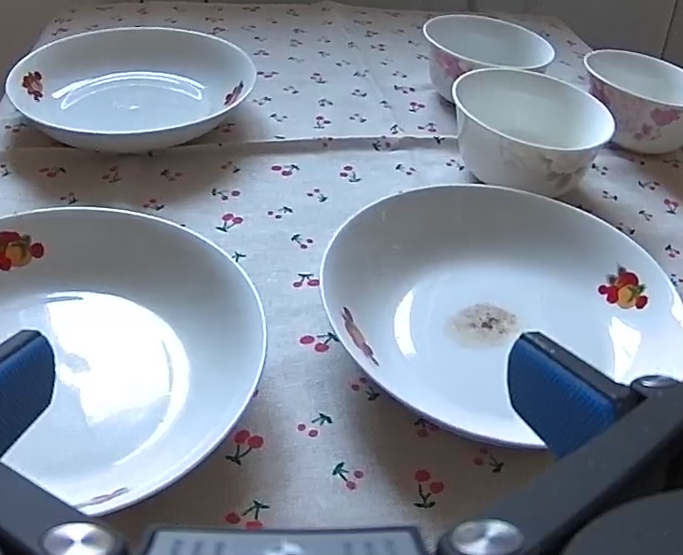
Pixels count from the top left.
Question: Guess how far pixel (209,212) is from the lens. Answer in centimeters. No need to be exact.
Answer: around 40 cm

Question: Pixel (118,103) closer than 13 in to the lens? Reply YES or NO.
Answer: NO

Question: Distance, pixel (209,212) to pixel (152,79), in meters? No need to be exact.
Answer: around 0.19 m

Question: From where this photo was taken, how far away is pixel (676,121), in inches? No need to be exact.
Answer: around 19 in

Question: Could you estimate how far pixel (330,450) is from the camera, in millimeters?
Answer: around 282 mm

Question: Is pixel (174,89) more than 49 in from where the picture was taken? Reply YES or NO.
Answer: NO

